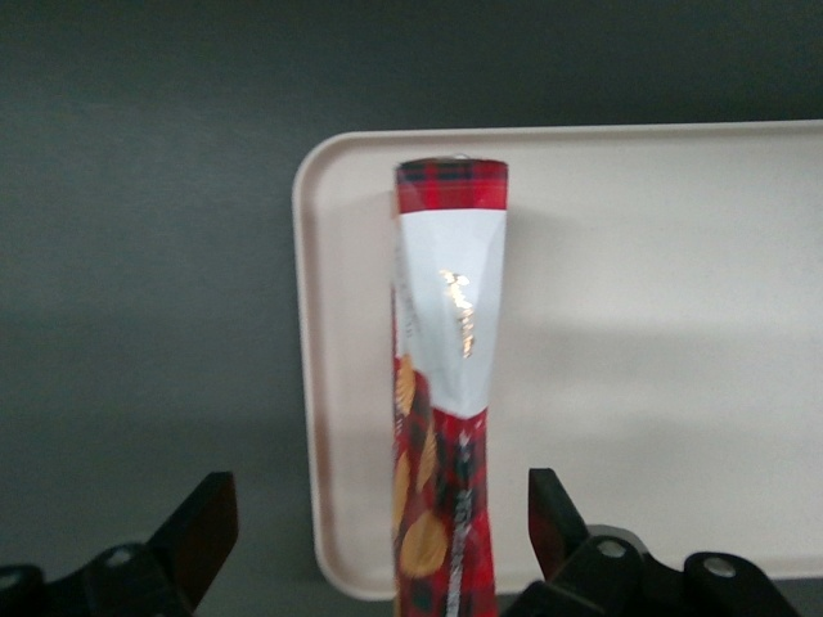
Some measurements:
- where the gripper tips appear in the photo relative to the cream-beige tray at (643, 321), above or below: below
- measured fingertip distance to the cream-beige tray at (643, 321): 19.4 cm
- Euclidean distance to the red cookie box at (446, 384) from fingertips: 5.0 cm
